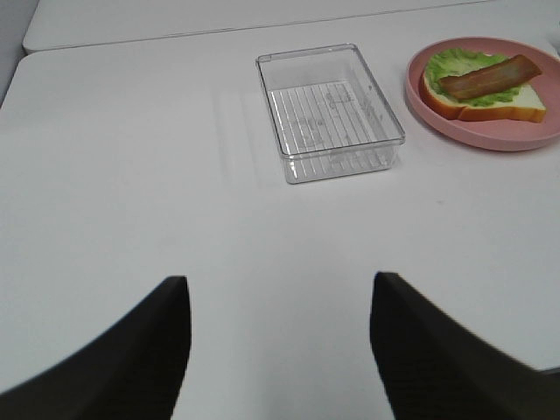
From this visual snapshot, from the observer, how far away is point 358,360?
13.77 inches

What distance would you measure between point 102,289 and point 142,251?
0.159 feet

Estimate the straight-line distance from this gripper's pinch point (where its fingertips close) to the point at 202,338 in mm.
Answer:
269

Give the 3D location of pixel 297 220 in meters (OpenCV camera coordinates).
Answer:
(0.020, 0.031, 0.444)

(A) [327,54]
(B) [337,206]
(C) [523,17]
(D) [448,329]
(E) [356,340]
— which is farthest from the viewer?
(C) [523,17]

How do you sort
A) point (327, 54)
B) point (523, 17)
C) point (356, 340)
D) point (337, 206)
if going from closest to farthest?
point (356, 340), point (337, 206), point (327, 54), point (523, 17)

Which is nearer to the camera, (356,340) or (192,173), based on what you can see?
(356,340)

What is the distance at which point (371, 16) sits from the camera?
0.713m

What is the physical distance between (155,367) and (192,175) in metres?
0.408

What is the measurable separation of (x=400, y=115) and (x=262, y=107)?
0.582 feet

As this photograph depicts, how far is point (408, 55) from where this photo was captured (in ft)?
2.084

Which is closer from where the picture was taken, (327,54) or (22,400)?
(22,400)

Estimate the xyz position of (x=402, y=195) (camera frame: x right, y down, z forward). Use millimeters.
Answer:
(132, 5, 463)

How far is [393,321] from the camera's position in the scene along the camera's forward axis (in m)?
0.102

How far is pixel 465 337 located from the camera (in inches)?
3.32

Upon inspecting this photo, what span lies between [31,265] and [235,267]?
0.639 feet

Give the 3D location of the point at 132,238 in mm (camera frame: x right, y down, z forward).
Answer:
(-146, 48, 434)

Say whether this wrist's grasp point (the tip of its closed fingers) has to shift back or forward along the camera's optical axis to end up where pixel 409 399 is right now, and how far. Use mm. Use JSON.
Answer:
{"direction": "back", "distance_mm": 27}

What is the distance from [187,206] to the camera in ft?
1.507

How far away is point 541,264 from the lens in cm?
40.4

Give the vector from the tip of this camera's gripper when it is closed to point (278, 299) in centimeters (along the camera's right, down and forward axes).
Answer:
(0.0, 6.6, 26.5)

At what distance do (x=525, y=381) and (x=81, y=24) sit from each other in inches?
31.27

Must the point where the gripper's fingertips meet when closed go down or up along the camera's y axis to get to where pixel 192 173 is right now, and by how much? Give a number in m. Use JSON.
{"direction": "up", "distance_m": 0.051}

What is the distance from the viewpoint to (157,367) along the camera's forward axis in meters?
0.092

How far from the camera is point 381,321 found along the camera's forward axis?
0.111m

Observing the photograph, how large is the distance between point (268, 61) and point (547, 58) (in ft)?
1.185
